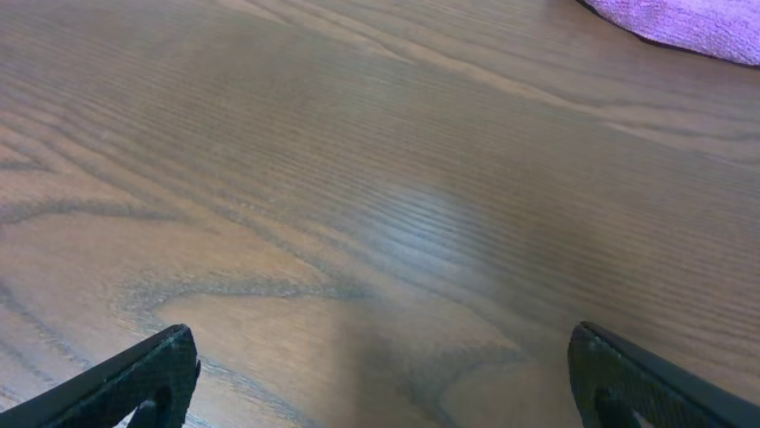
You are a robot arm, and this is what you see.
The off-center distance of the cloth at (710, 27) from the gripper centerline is 10 in right.
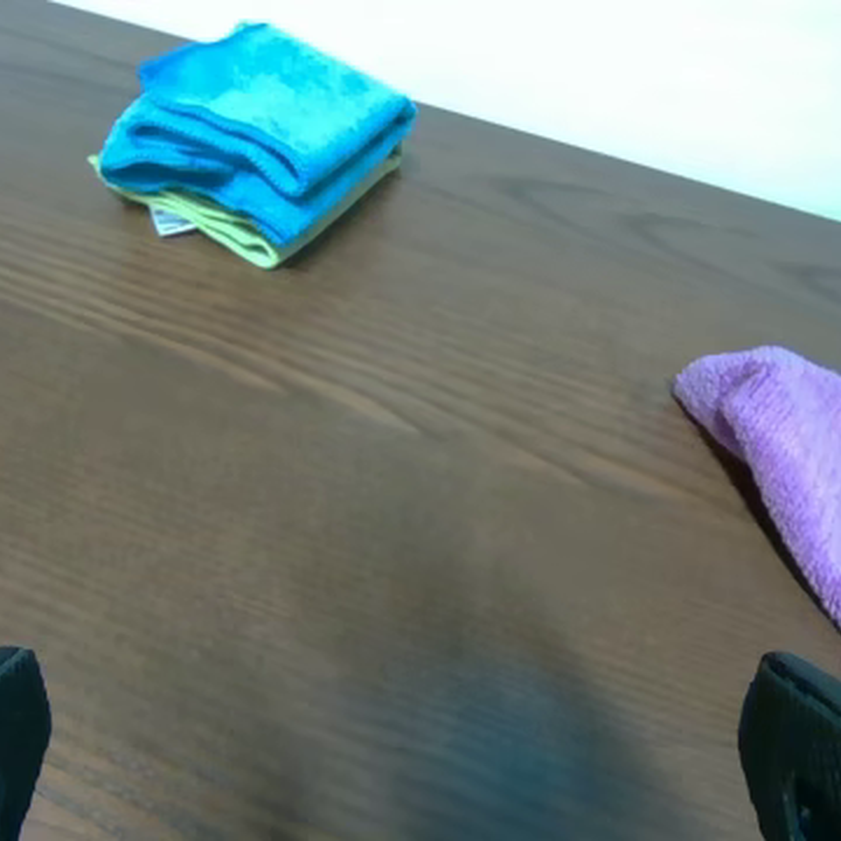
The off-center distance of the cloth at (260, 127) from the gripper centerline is 2 in left.
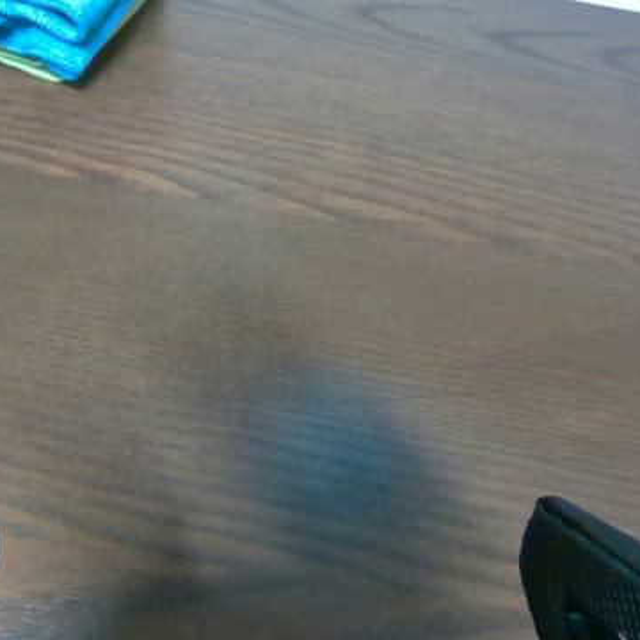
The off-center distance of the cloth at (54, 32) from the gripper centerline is 4 in left.
